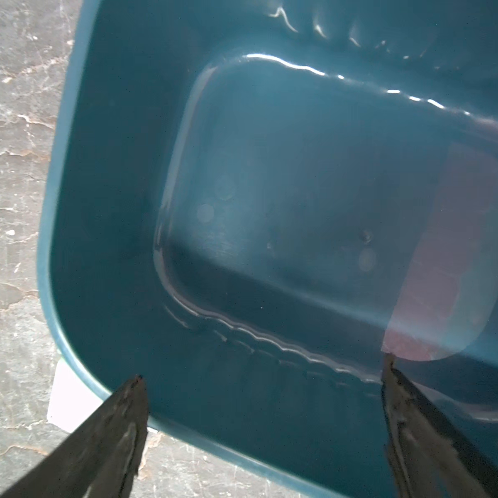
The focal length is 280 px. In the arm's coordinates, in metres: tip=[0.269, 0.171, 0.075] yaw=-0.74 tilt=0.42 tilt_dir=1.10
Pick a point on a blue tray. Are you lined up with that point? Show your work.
Blue tray: pixel (338, 184)
Going straight down, the gripper lands at: (276, 335)
Offset right in the picture ≈ 0.031 m
Offset up in the picture ≈ 0.077 m
Picture right, in the arm's axes = (cos(yaw), sin(yaw)) = (cos(-0.74), sin(-0.74)) = (0.738, -0.674)
Picture up, in the arm's axes = (-sin(yaw), cos(yaw)) = (0.674, 0.738)
Move = offset right × picture right + offset up × picture up = 0.031 × (0.738, -0.674) + 0.077 × (0.674, 0.738) = (0.075, 0.036) m
New position = tip + move = (0.269, 0.171) + (0.075, 0.036) = (0.344, 0.207) m
Length of the move = √(0.075² + 0.036²) = 0.083 m
Lined up (within 0.02 m)? 0.083 ≥ 0.02, so no
